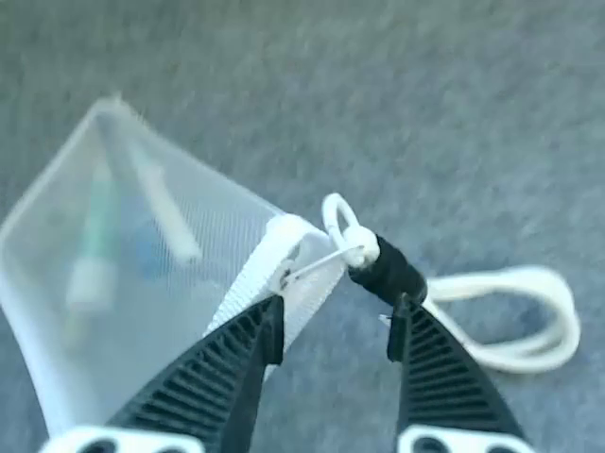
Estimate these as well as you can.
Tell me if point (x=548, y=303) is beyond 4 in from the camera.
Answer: Yep
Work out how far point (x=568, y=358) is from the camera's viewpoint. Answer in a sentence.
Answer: The depth is 7.2 in.
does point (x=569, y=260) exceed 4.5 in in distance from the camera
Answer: Yep
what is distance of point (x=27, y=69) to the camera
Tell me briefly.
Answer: Approximately 12.8 in.
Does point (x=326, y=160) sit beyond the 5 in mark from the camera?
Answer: Yep
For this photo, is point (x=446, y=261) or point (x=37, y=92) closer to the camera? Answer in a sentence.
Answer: Point (x=446, y=261) sits closer.
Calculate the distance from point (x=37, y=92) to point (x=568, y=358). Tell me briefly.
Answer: 14.7 in or so.
